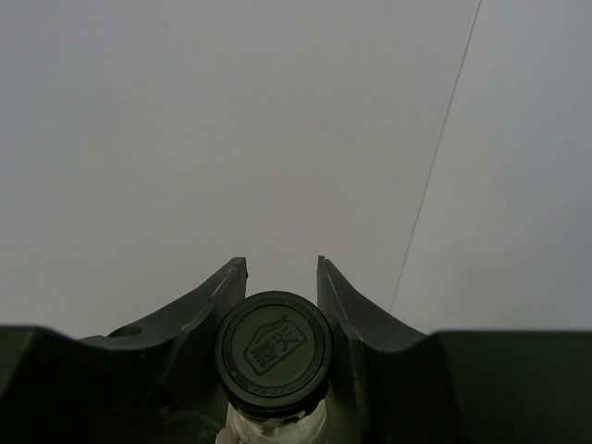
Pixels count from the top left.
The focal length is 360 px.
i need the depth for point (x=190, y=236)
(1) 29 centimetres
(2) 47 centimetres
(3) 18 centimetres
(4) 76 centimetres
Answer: 1
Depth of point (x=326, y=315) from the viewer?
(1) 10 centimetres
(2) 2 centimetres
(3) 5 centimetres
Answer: 1
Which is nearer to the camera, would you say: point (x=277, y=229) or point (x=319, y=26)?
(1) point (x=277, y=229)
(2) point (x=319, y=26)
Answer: 2
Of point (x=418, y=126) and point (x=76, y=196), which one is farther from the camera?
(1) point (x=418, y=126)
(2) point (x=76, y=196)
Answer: 1
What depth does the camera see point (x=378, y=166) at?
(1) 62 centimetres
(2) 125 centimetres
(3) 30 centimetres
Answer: 3
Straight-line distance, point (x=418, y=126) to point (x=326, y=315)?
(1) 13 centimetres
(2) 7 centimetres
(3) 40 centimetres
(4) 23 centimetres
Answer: 4
